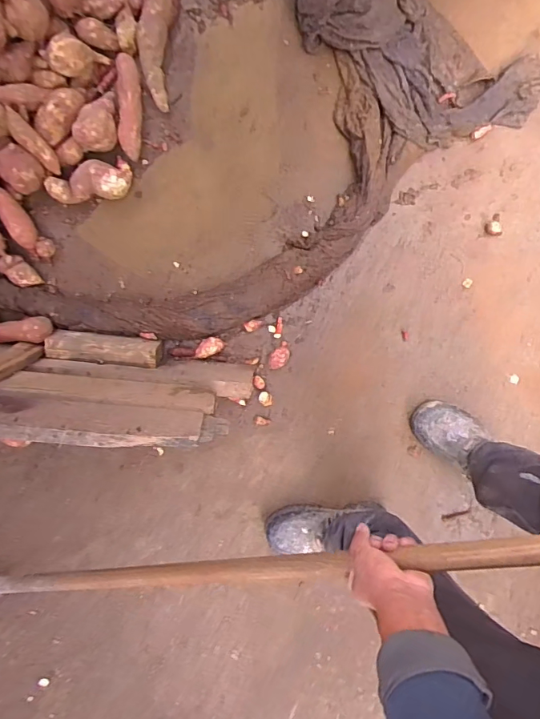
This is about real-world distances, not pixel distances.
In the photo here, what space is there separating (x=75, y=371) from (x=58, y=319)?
16.4cm

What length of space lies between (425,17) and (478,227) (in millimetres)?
529

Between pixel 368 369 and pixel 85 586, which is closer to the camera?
pixel 85 586

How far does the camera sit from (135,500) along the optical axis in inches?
45.22

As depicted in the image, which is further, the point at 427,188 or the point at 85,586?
the point at 427,188

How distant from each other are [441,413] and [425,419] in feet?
0.138

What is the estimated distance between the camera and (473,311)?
3.835 ft

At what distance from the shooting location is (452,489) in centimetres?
115.8

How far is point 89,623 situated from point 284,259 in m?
0.971

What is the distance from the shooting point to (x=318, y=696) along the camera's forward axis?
114.4cm

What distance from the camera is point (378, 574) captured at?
0.557m

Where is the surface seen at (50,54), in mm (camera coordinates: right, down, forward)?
(-496, -692, 1078)

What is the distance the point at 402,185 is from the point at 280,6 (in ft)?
1.802

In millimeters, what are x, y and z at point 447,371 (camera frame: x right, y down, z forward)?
(434, 28, 1164)

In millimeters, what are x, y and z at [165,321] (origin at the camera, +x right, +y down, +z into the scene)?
(-239, -87, 1088)

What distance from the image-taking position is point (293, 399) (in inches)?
45.17

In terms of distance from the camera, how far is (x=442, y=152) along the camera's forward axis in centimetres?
117.8

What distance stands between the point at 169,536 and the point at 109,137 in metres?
0.961

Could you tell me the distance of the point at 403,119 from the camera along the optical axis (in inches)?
44.83

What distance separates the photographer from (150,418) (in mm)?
882

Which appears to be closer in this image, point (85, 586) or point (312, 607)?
point (85, 586)
